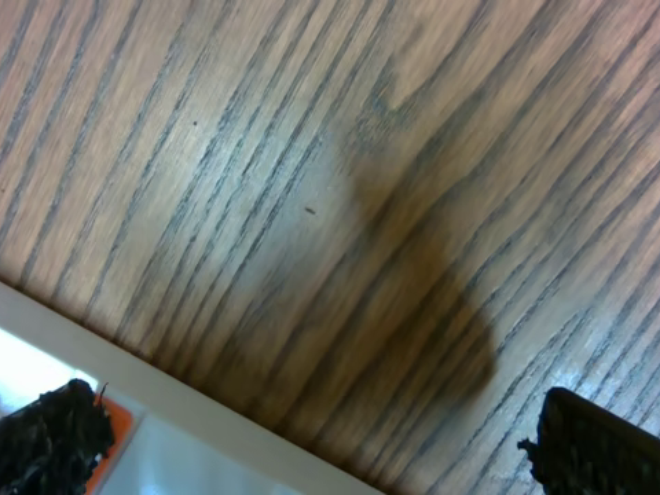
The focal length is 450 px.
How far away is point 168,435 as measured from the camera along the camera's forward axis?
0.330 feet

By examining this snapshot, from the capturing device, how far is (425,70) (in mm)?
105

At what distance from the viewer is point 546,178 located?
0.348 feet

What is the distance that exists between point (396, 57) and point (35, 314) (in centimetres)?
11.1

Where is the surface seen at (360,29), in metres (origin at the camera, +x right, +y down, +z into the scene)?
(0.007, -0.052, 0.105)

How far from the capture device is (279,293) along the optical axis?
0.377ft

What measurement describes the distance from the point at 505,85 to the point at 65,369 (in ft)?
0.400

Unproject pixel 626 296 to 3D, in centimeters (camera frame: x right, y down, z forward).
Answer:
(7.2, 1.2, 10.8)

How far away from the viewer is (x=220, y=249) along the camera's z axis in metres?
0.114

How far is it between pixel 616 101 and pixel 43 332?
5.82 inches

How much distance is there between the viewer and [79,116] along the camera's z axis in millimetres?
113

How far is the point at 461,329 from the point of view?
11.2cm

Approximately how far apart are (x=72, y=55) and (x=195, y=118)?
0.036 m

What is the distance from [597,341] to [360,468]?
69 mm

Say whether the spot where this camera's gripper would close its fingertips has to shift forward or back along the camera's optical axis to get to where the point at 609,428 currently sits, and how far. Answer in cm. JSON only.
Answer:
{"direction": "back", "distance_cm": 2.1}

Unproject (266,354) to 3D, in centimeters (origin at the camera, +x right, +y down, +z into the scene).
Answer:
(-1.7, 2.8, 11.7)

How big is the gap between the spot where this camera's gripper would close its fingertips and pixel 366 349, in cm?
2.4

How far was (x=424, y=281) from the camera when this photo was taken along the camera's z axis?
0.111 meters

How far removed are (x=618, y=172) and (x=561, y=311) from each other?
0.116ft

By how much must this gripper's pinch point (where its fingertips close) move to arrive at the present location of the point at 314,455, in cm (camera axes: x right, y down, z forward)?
(-0.3, 2.0, 2.2)

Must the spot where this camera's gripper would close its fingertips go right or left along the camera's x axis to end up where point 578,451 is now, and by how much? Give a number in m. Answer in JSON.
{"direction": "right", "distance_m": 0.047}

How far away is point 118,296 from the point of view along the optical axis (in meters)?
0.118
